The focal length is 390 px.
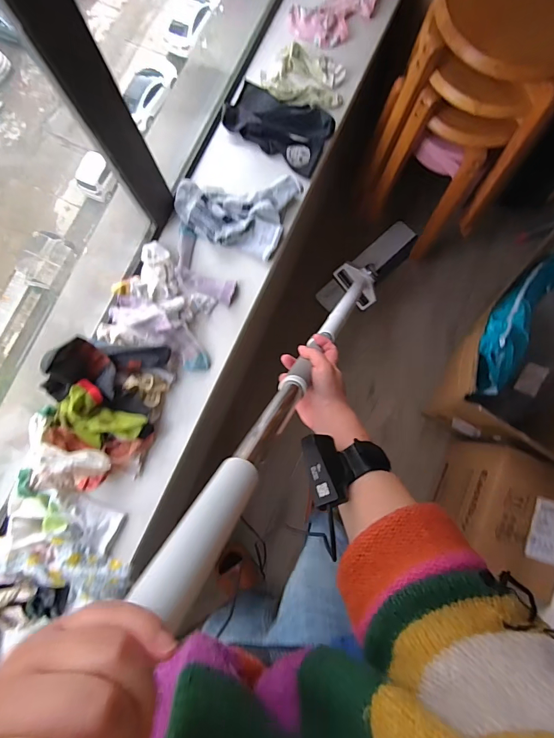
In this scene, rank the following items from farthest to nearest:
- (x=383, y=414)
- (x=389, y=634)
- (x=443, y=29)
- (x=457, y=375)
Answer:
(x=383, y=414)
(x=457, y=375)
(x=443, y=29)
(x=389, y=634)

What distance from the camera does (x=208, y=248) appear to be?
31.06 inches

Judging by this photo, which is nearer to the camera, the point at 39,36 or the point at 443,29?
the point at 39,36

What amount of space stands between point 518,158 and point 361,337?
25.26 inches

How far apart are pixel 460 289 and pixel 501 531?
0.72m

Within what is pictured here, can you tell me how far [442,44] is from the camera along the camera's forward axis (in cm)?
68.5

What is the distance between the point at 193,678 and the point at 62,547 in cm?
53.3

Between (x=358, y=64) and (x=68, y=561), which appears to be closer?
(x=68, y=561)

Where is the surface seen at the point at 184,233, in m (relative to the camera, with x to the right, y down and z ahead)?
(-0.187, -0.275, 0.789)

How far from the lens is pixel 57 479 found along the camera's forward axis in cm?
70.0

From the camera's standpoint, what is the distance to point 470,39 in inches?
26.47

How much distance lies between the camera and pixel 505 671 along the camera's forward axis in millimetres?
207

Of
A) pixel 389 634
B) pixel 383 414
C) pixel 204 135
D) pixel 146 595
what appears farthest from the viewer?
pixel 383 414

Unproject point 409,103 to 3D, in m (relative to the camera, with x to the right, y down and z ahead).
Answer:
(0.268, -0.537, 0.788)

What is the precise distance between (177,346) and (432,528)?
56.4 centimetres

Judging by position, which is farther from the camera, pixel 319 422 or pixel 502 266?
pixel 502 266

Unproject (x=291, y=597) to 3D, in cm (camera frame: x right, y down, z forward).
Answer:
(2.5, 39.1, 66.7)

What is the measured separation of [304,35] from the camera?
85.5cm

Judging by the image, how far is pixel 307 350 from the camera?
496mm

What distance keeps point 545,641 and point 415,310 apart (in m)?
1.13

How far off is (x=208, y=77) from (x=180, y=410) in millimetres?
741

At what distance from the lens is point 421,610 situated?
274 millimetres

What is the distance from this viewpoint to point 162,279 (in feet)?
2.53
